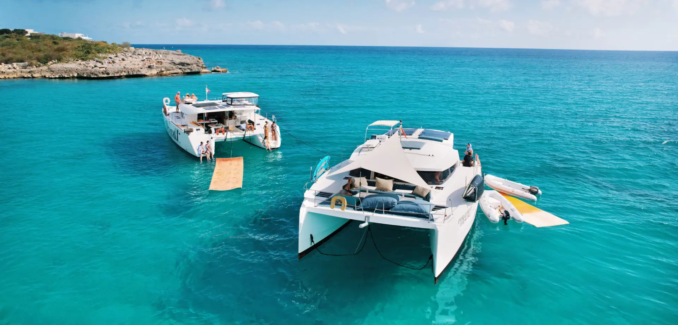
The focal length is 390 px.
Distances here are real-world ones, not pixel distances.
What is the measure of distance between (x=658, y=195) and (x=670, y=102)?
38614mm

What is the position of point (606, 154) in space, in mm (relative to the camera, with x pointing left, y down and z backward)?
(-17894, -508, -26016)

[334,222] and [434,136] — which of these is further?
[434,136]

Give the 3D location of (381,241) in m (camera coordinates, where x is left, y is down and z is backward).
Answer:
(-1.62, 3.01, -14.91)

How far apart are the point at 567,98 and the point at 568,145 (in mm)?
26499

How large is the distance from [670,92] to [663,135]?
36308mm

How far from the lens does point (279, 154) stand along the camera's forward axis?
1028 inches

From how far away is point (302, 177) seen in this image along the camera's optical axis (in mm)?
21578

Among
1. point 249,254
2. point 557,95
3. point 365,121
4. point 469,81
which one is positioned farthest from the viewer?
point 469,81

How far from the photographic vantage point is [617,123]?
1404 inches

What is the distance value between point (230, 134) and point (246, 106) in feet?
10.2

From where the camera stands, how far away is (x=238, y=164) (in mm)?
22250

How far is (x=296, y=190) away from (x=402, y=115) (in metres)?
21.0

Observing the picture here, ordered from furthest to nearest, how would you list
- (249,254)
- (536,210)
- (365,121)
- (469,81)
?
1. (469,81)
2. (365,121)
3. (536,210)
4. (249,254)

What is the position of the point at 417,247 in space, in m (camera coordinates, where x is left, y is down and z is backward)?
(-2.94, 3.18, -14.51)

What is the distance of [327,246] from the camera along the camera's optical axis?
47.7ft

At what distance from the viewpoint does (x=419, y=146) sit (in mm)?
16609

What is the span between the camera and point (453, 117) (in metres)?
37.8

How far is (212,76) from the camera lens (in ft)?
243

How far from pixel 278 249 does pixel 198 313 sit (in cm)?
390

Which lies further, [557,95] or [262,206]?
[557,95]

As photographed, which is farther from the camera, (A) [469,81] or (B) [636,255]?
(A) [469,81]

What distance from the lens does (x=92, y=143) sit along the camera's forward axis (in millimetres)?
27719
